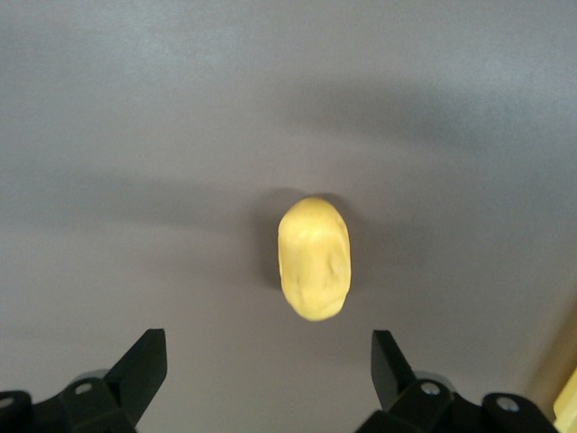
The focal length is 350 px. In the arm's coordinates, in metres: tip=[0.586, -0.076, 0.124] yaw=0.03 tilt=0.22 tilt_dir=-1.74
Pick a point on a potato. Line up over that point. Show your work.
Potato: at (313, 234)
Where the gripper would land: (280, 282)
Error right in the image ~ 0.022 m
Error up in the image ~ 0.038 m
Image right, in the arm's axes = (cos(yaw), sin(yaw)) = (cos(0.03), sin(0.03)) = (1.000, 0.030)
Image up, in the arm's axes = (-sin(yaw), cos(yaw)) = (-0.030, 1.000)
Move = error right * image right + error up * image up = 0.022 * (1.000, 0.030) + 0.038 * (-0.030, 1.000) = (0.021, 0.039) m
Goal = tip + move = (0.586, -0.076) + (0.021, 0.039) = (0.607, -0.037) m
Distance to move = sqrt(0.021**2 + 0.039**2) = 0.044 m
Lined up before the move (within 0.02 m)? 0.044 >= 0.02, so no
